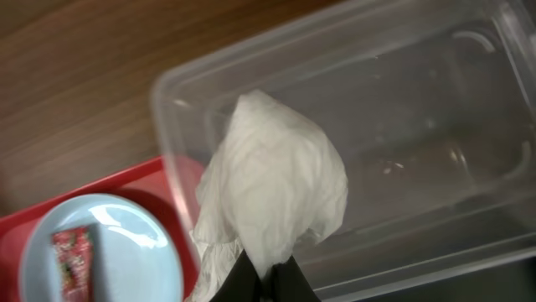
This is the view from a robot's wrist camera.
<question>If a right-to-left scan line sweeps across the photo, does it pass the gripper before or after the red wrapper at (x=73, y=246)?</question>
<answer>before</answer>
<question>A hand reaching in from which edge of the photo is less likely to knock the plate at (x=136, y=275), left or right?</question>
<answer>right</answer>
